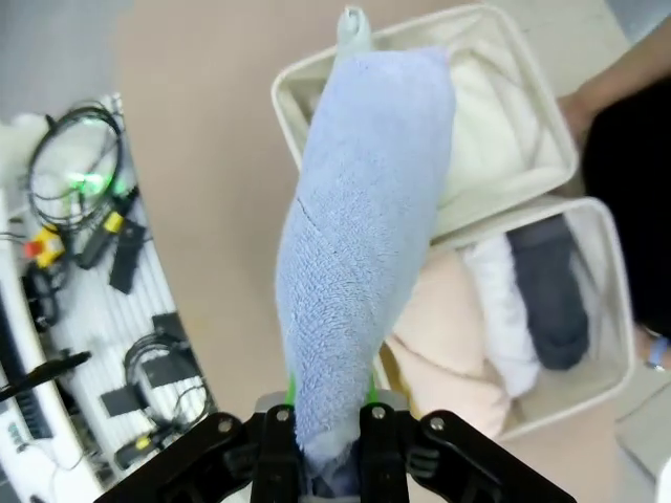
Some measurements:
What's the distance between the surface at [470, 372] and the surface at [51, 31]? About 1.885 meters, straight-line.
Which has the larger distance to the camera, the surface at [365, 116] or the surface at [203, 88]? The surface at [203, 88] is the farther one.
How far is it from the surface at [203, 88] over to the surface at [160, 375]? Best guess: 0.567 meters.
